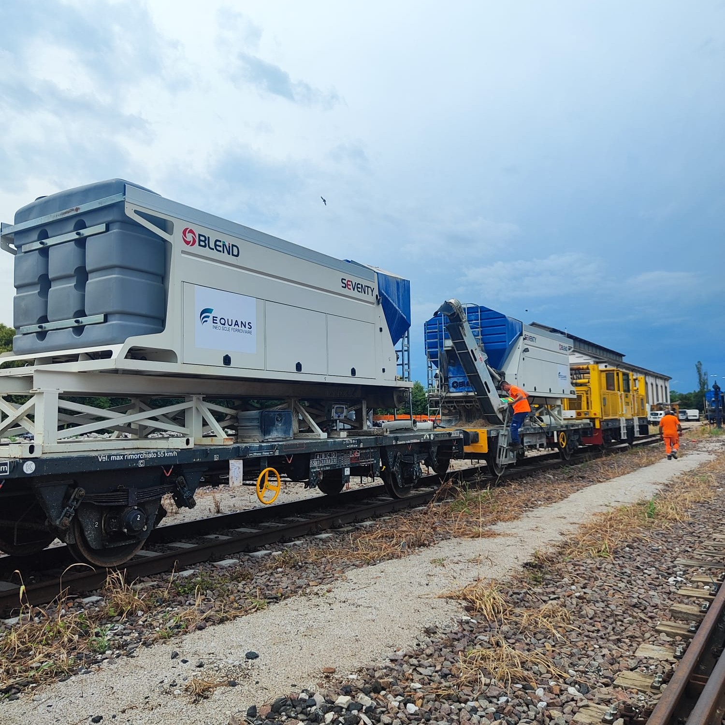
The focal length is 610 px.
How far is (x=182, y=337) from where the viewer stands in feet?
20.7

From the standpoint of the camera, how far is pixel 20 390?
5.96 metres

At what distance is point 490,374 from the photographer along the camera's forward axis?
43.3ft

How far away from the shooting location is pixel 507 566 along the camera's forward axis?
635cm

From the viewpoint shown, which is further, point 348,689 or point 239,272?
point 239,272

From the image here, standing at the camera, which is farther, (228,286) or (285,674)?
(228,286)

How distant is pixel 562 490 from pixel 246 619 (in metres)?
8.78

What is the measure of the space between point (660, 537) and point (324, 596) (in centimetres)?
483

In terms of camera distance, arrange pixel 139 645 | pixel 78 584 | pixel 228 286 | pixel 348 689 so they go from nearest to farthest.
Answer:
pixel 348 689 → pixel 139 645 → pixel 78 584 → pixel 228 286

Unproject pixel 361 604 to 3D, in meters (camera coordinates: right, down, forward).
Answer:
(-0.01, 2.06, 5.18)

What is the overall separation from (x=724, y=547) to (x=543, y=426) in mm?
7664

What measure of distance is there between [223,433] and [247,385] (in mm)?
889

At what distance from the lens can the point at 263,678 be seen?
3809 mm

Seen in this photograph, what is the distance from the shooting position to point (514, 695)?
3.63 metres

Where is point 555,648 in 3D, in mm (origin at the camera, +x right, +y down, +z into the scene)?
(1363, 2023, 4305)

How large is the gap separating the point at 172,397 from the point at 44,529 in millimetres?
1930

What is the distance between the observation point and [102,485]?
18.4 feet

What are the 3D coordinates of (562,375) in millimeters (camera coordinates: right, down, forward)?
(5865, 375, 17812)

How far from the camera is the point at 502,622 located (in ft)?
15.6

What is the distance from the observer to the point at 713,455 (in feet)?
63.9

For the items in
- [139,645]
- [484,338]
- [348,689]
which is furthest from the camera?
[484,338]

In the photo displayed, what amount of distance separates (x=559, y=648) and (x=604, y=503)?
6616mm

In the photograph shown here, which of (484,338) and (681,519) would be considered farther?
(484,338)
